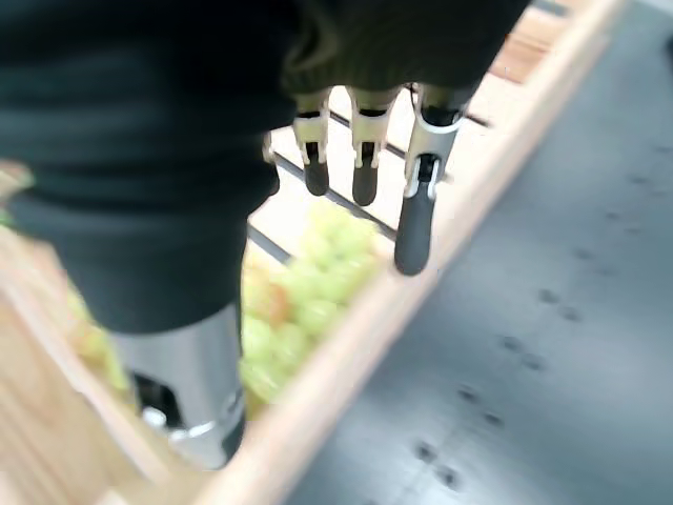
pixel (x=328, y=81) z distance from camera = 6.7 centimeters
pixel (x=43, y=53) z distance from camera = 4.0 centimeters
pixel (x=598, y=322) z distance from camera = 22.1 centimeters
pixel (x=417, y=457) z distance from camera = 19.9 centimeters
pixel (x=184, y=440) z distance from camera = 7.7 centimeters
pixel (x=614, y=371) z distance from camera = 20.8 centimeters
